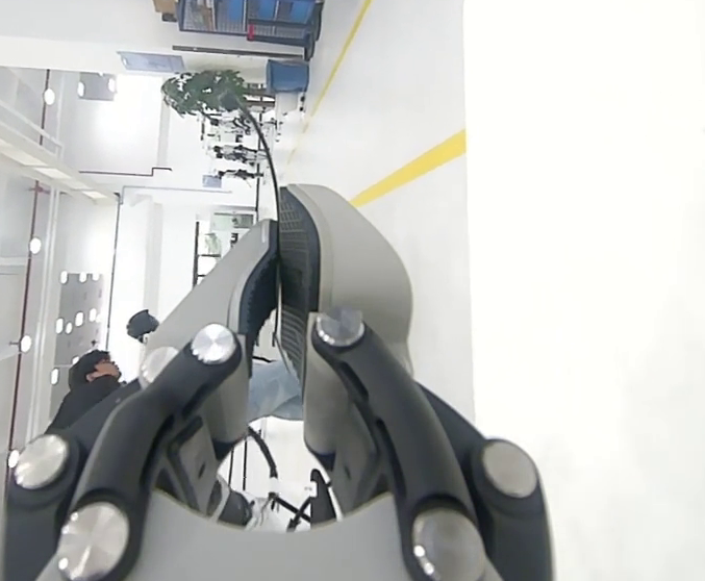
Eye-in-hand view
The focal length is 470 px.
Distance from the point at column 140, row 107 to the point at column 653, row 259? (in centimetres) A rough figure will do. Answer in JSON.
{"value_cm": 750}
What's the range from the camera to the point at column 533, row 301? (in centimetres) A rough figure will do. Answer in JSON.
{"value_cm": 39}
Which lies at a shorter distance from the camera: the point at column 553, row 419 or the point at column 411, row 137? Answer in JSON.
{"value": "point at column 553, row 419"}
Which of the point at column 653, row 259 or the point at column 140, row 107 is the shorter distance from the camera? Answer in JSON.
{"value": "point at column 653, row 259"}
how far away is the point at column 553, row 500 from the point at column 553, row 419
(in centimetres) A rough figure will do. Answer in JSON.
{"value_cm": 5}
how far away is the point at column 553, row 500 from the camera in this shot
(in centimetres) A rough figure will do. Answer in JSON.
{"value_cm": 38}
